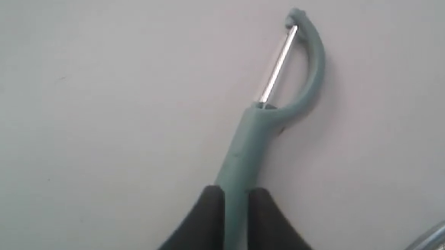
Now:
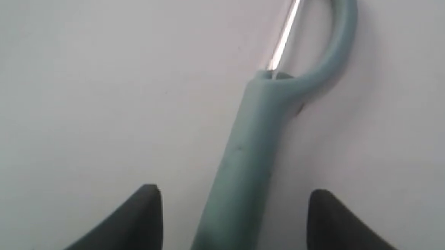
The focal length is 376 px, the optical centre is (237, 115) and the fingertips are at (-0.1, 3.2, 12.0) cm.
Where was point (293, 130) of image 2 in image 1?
[275, 146]
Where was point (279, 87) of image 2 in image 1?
[267, 114]
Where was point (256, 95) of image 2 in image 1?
[251, 118]
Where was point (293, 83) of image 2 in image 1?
[278, 111]
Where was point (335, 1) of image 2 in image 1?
[310, 56]
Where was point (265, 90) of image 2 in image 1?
[257, 115]
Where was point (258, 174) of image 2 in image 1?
[249, 174]
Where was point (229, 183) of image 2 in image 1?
[228, 179]
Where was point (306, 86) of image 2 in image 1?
[287, 113]
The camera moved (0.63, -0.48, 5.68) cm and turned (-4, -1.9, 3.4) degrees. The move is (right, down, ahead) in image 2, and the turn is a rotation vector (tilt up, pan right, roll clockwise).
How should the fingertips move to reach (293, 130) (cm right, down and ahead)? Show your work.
Same point in image 1: (275, 146)
Lens distortion: small
With the camera's turn undone = (275, 146) rotated by (4, 1.9, -3.4) degrees = (289, 117)
Disparity in y = 117 - 130 = -13 px
Pixels from centre = 117 - 115 = 2 px
Depth = (focal length * move down - pixels from centre * move ahead) / disparity = (376 * (-0.48) - 2 * 5.68) / (-13) = (-180.48 - 11.36) / (-13) = -191.84 / (-13) = 14.8 cm
Right of the camera = (x - centre x) * depth / focal length = (293 - 237) * 14.8 / 376 = 2.2 cm
Down from the camera = (y - centre y) * depth / focal length = (130 - 115) * 14.8 / 376 = 0.6 cm
Offset = (right, down, depth) - fingertips = (2.2, 0.6, 14.8) - (-0.1, 3.2, 12.0) = (2.3, -2.6, 2.8) cm
Between the fingers? no
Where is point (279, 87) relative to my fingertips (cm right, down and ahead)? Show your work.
Same point in image 1: (267, 114)
Lens distortion: small
With the camera's turn undone = (267, 114) rotated by (4, 1.9, -3.4) degrees = (279, 86)
Disparity in y = 86 - 87 = -1 px, too small to triangulate
Estimated depth: about 14.0 cm
Right of the camera = (x - centre x) * depth / focal length = (279 - 237) * 14.0 / 376 = 1.6 cm
Down from the camera = (y - centre y) * depth / focal length = (87 - 115) * 14.0 / 376 = -1.0 cm
Offset = (right, down, depth) - fingertips = (1.6, -1.0, 14.0) - (-0.1, 3.2, 12.0) = (1.7, -4.2, 2.0) cm
Between the fingers? no
